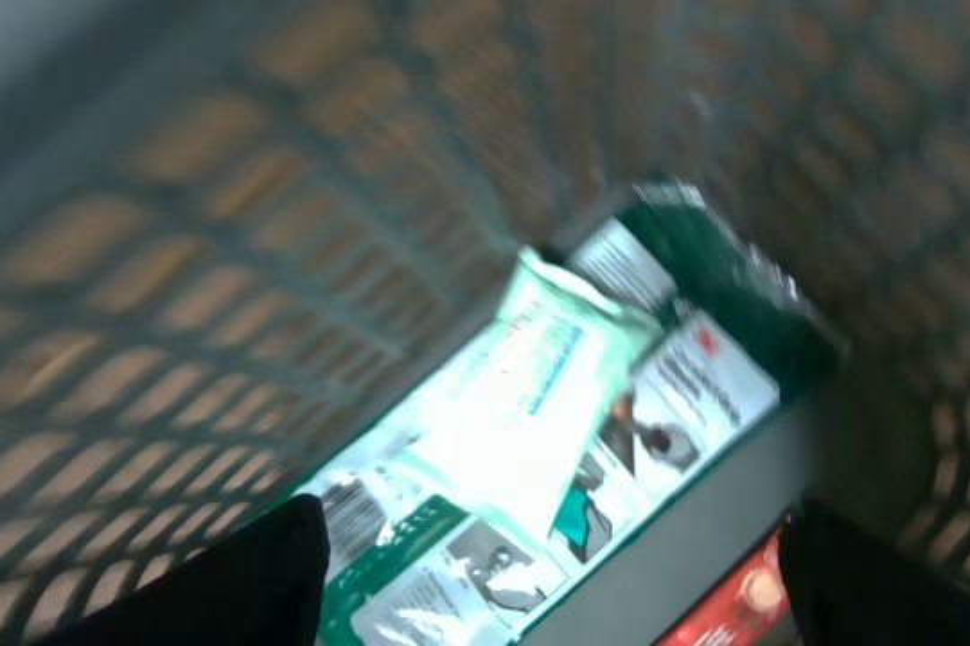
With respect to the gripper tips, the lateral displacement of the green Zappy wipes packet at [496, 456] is 2.7 cm to the left.
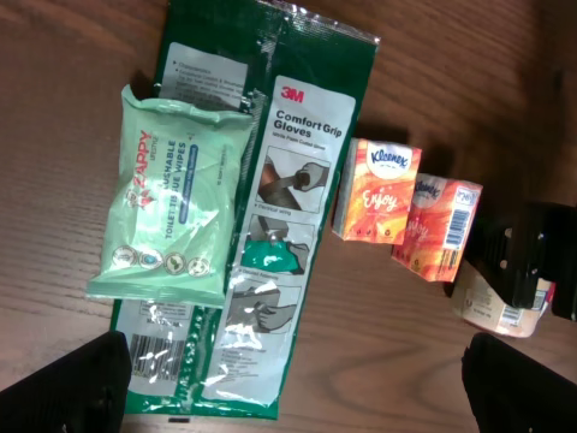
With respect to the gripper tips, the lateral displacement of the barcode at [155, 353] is 9.8 cm to the left.
